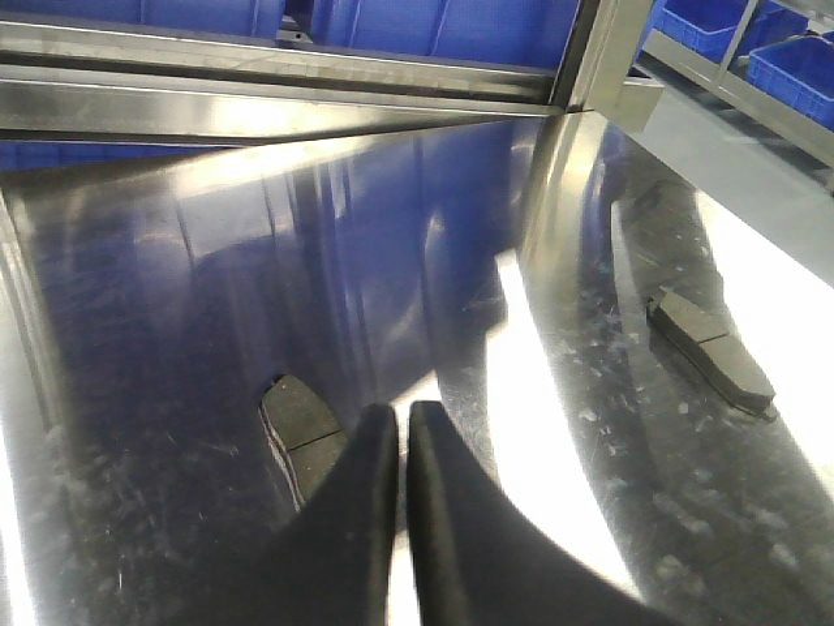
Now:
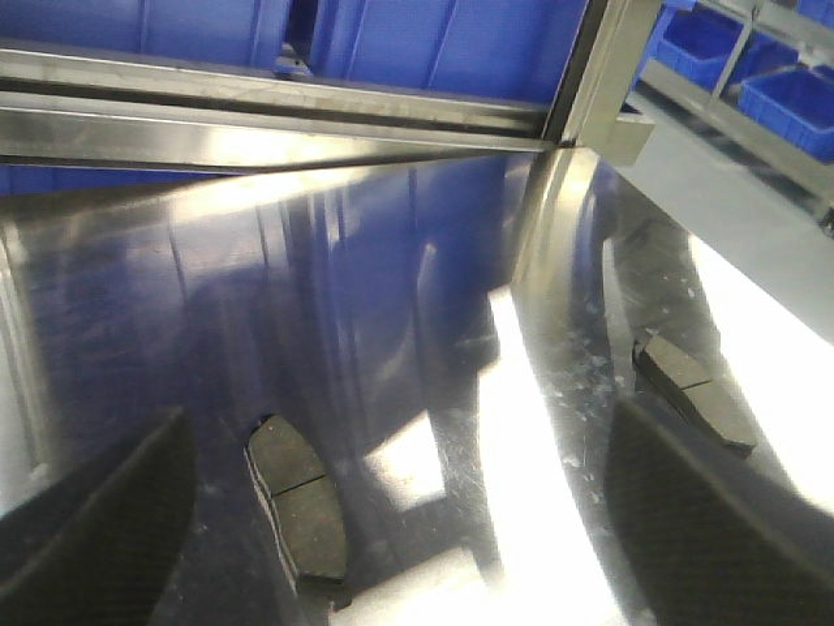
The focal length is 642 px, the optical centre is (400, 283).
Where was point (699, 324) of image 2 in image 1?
[713, 280]
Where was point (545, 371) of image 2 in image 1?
[558, 329]
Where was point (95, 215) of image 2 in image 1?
[102, 188]
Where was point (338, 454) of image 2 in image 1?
[349, 411]
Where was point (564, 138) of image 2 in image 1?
[572, 103]
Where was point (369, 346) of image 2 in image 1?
[379, 308]
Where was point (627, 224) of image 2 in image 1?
[637, 186]
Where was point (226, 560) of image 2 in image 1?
[242, 514]
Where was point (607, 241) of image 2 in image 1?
[617, 203]
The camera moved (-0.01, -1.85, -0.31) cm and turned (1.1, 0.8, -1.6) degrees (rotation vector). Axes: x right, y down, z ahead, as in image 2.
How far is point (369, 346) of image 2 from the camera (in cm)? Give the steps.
Same point in image 1: (379, 308)
Lens distortion: small
With the camera's turn undone = (379, 308) rotated by (-1.1, -0.8, 1.6) degrees = (369, 320)
Disparity in y = 320 − 346 = -26 px
Pixels from centre = 320 − 283 = 37 px
Depth = (focal length × move down − pixels from centre × move ahead) / disparity = (642 × (-1.85) − 37 × (-0.31)) / (-26) = (-1187.7 − (-11.47)) / (-26) = -1176.23 / (-26) = 45.2 cm
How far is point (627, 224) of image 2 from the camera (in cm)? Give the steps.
Same point in image 1: (637, 186)
Lens distortion: small
With the camera's turn undone = (637, 186) rotated by (-1.1, -0.8, 1.6) degrees = (629, 205)
Disparity in y = 205 − 224 = -19 px
Pixels from centre = 205 − 283 = -78 px
Depth = (focal length × move down − pixels from centre × move ahead) / disparity = (642 × (-1.85) − (-78) × (-0.31)) / (-19) = (-1187.7 − 24.18) / (-19) = -1211.88 / (-19) = 63.8 cm
